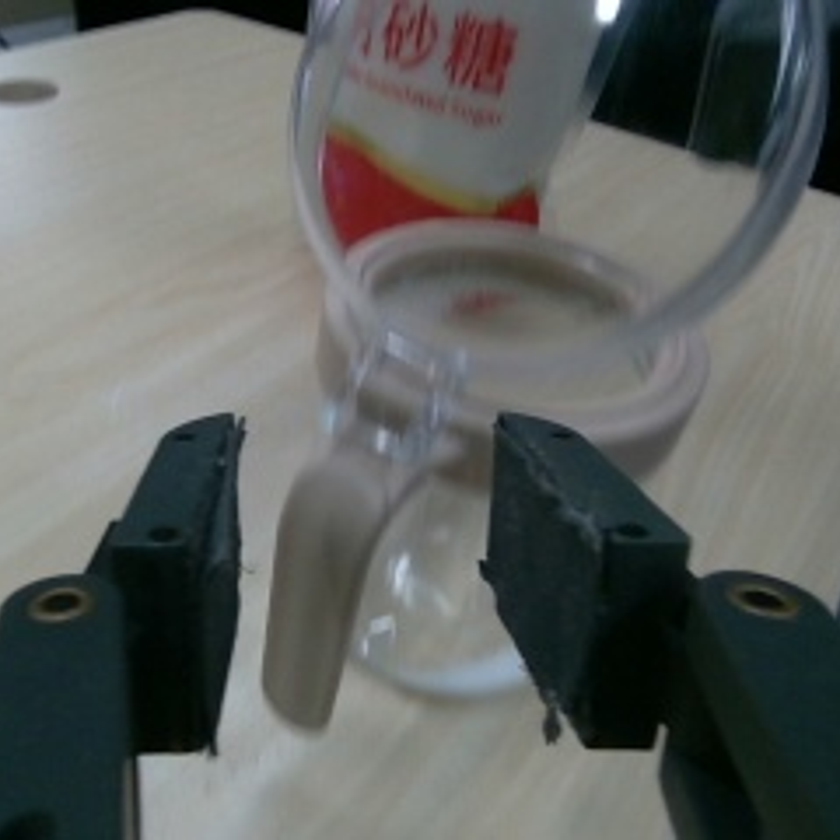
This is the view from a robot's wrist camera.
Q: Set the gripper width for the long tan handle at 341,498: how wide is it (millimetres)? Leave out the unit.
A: 15
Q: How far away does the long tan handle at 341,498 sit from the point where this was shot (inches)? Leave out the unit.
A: 5.0
